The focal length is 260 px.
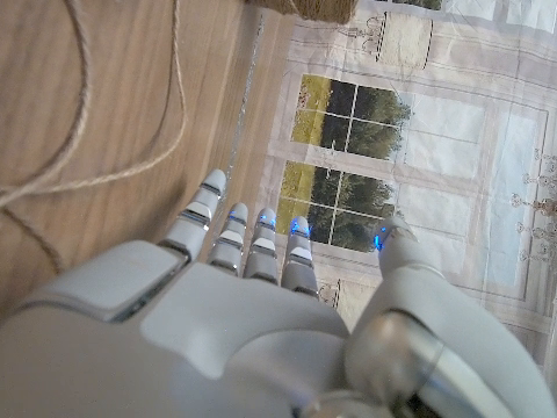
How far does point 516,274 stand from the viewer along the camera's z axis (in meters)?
0.53

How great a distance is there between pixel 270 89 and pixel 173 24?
35.3 centimetres

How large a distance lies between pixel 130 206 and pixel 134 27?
0.255ft

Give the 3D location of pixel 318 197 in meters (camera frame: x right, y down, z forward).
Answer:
(0.090, -0.022, 0.568)

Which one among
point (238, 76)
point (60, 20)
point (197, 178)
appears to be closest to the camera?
point (60, 20)

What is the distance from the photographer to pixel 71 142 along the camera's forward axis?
0.10m

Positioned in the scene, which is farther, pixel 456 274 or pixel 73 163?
pixel 456 274

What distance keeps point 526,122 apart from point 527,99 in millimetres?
49

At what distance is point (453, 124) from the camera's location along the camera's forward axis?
1.852 feet

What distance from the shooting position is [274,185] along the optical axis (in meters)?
0.58

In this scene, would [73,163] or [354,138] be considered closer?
[73,163]

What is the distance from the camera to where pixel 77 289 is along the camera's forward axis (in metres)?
0.06

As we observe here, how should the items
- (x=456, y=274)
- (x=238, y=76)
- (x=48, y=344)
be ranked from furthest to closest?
1. (x=456, y=274)
2. (x=238, y=76)
3. (x=48, y=344)

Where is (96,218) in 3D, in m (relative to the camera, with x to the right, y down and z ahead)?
(-0.081, 0.004, 0.119)

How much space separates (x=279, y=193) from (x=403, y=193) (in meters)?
0.27

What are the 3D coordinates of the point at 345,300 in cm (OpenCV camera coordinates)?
(14.4, 18.1, 54.2)

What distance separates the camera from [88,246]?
0.12 m

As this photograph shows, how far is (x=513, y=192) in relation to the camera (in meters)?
0.55

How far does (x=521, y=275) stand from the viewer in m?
0.53

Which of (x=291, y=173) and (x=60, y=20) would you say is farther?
(x=291, y=173)

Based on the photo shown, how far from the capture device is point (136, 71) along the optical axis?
0.13 meters

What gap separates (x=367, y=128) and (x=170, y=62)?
1.662 feet

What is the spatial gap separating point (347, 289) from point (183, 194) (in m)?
0.44
